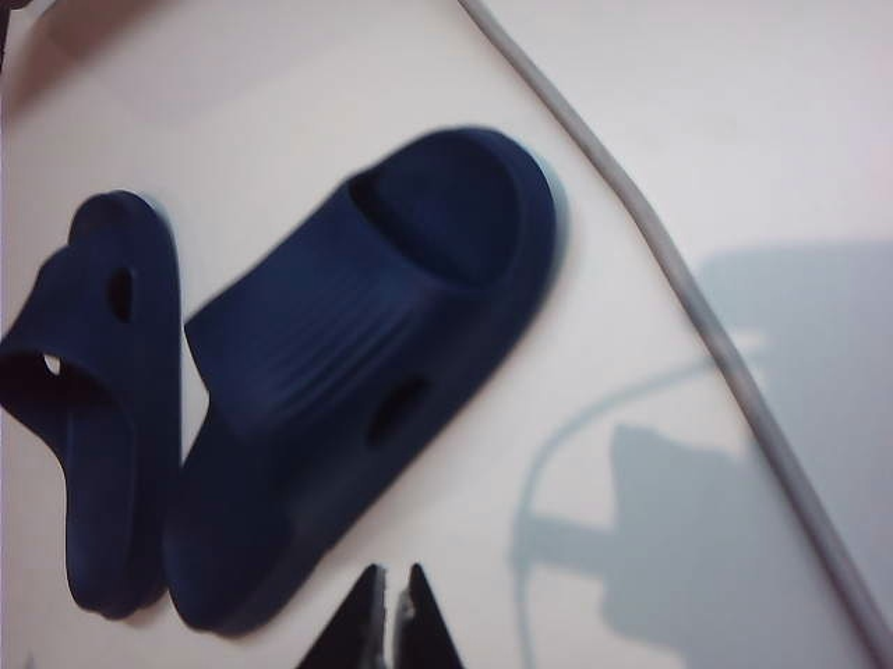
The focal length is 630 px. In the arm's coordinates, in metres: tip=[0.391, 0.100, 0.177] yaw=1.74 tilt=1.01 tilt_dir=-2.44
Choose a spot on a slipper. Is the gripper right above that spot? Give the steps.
Slipper: pixel (91, 344)
Spot straight below the gripper: (705, 549)
Offset right in the image ~ -0.317 m
Offset up in the image ~ 0.098 m
Image right, in the arm's axes = (cos(yaw), sin(yaw)) = (cos(1.74), sin(1.74)) = (-0.168, 0.986)
Image up, in the arm's axes = (-sin(yaw), cos(yaw)) = (-0.986, -0.168)
Move = offset right * image right + offset up * image up = -0.317 * (-0.168, 0.986) + 0.098 * (-0.986, -0.168) = (-0.043, -0.329) m
Target = tip + move = (0.391, 0.100) + (-0.043, -0.329) = (0.348, -0.229) m
Length of the move = sqrt((-0.043)**2 + (-0.329)**2) = 0.332 m
Lined up (within 0.02 m)? 0.332 >= 0.02, so no
